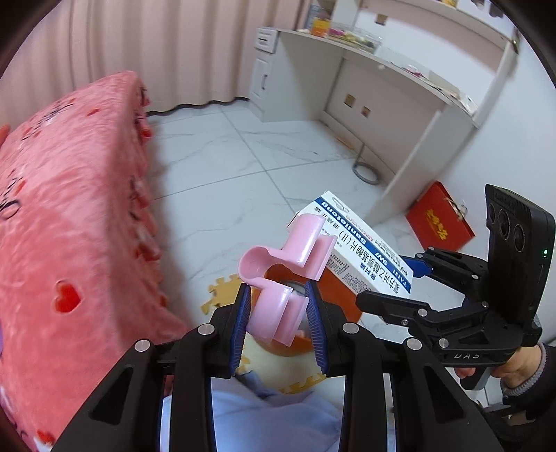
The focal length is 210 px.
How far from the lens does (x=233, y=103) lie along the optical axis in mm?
1511

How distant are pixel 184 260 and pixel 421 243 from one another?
1.198 metres

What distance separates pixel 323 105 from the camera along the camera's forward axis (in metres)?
1.447

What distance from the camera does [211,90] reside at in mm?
1331

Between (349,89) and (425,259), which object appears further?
(349,89)

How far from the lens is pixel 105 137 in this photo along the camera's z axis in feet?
1.114

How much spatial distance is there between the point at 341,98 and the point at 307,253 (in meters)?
1.692

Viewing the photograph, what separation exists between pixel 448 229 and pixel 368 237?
3.439ft

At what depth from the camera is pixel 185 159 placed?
40.94 inches

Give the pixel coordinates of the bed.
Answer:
[70,226]

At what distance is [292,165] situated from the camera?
1151 millimetres

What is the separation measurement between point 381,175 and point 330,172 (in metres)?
0.406

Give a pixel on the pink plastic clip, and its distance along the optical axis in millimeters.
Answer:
[270, 310], 100 millimeters

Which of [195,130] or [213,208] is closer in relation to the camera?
[213,208]

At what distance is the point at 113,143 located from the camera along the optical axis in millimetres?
362

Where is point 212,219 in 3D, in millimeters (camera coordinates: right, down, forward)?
(-265, -83, 863)

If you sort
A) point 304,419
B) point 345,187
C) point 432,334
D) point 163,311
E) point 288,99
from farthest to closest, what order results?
point 288,99 > point 345,187 > point 163,311 > point 304,419 > point 432,334

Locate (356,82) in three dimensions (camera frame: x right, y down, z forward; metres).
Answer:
(0.577, -1.119, 1.142)

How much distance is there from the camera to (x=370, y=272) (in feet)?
0.456
